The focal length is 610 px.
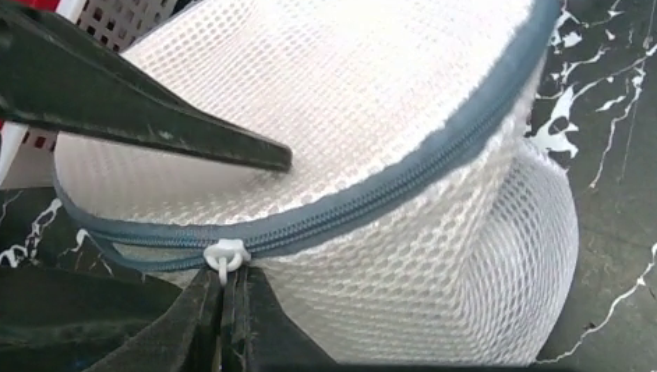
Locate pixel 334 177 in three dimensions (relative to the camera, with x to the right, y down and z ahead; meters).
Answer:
(0.001, -0.002, 0.143)

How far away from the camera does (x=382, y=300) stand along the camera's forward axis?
152 mm

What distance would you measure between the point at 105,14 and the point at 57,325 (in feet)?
0.752

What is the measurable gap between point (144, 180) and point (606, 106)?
21.5 centimetres

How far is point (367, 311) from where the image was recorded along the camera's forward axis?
154 millimetres

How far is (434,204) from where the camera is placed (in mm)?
143

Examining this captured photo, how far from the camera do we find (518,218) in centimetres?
18.0

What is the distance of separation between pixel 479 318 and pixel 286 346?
0.093 m

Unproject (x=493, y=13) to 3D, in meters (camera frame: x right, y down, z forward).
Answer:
(0.042, -0.044, 0.163)

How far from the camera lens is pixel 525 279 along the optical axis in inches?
7.34

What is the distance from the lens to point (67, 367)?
11.7 cm

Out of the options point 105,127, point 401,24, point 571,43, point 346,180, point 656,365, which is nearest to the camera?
point 105,127

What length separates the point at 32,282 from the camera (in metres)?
0.142

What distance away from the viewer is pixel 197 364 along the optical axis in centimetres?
8.1

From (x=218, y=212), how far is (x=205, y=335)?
0.160ft

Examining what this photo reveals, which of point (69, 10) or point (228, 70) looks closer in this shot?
point (228, 70)

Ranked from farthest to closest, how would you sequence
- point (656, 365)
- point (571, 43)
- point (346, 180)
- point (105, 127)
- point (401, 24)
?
point (571, 43) → point (656, 365) → point (401, 24) → point (346, 180) → point (105, 127)

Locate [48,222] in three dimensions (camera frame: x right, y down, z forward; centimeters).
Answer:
(-18.8, 2.4, 38.6)

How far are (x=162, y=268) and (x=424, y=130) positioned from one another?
6.9 cm

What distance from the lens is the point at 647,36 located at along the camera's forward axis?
0.282 m

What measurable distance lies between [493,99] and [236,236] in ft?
0.222
